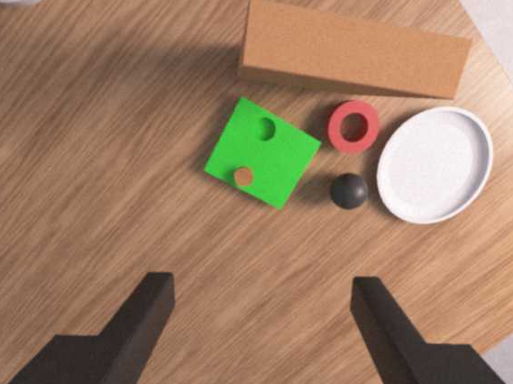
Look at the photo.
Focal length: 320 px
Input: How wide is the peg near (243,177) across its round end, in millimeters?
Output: 21
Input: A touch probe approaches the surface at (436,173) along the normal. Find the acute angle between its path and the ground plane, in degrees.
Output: 90
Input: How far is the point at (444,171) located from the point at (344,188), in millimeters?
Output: 140
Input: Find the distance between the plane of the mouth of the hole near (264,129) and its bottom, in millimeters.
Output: 8
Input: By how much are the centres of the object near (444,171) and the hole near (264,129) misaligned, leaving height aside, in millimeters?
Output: 209
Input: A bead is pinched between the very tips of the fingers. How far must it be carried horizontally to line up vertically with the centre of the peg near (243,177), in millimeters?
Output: 9
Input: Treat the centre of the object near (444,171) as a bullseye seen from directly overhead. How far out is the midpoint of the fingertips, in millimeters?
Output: 225
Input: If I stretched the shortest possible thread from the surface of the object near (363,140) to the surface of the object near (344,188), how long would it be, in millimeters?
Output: 22
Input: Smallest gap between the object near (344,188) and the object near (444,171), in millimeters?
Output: 18
